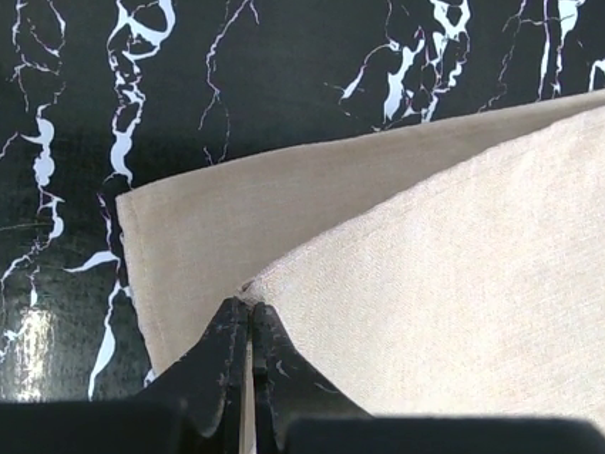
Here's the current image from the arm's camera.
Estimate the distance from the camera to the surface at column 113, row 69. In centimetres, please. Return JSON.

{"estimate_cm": 24.5}

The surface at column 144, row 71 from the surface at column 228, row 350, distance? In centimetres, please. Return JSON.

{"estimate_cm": 18.4}

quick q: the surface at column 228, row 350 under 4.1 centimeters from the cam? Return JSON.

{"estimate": false}

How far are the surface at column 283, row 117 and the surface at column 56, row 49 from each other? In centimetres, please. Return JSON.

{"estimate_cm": 10.7}

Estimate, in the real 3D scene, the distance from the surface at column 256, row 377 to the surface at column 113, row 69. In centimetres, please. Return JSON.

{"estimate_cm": 19.6}

